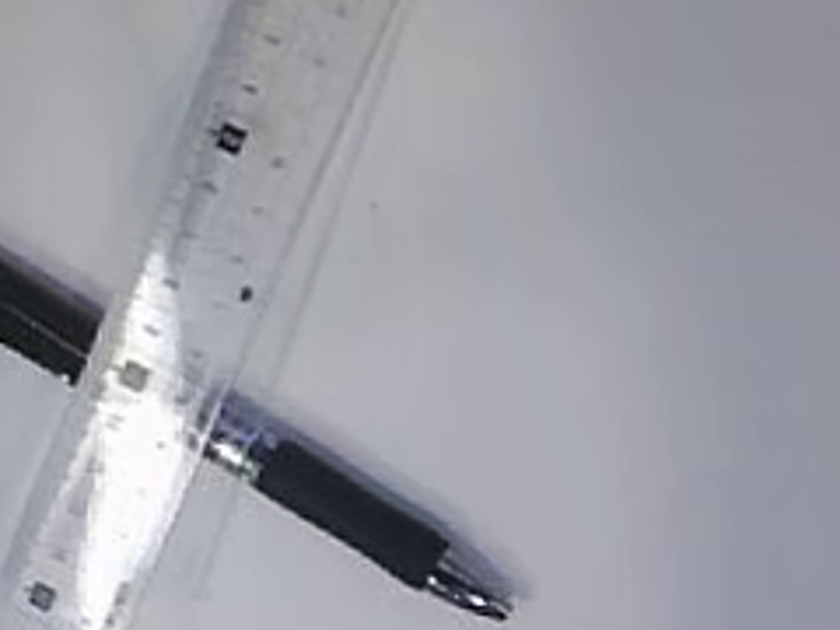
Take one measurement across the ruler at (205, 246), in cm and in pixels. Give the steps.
Actual size ≈ 2.8 cm
Edge pixels: (156, 226), (282, 278)
Size in pixels = sqrt((282 - 156)^2 + (278 - 226)^2) = 136 px
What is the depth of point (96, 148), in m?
0.342
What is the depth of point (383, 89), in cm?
31.6
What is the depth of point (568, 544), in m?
0.319
